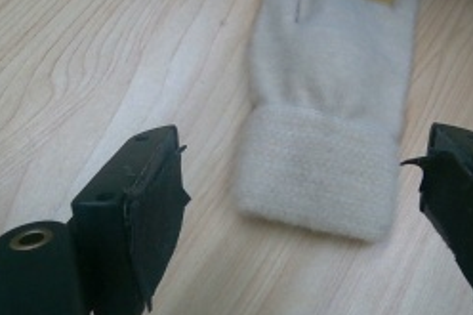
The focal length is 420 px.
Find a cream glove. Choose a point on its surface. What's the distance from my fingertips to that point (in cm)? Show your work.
Where the fingertips would meet: pixel (295, 144), depth ≈ 10.8 cm
Cream glove: pixel (330, 96), depth ≈ 20.7 cm
Forward = object depth - fingertip depth = 20.7 - 10.8 = 9.9 cm
Right of the fingertips ≈ 2.2 cm
Down from the fingertips ≈ -2.8 cm
Distance = √(forward² + right² + down²) = √(9.9² + 2.2² + (-2.8)²) = 10.5 cm
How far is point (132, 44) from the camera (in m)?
0.220
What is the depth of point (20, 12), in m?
0.218
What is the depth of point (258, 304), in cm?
18.0
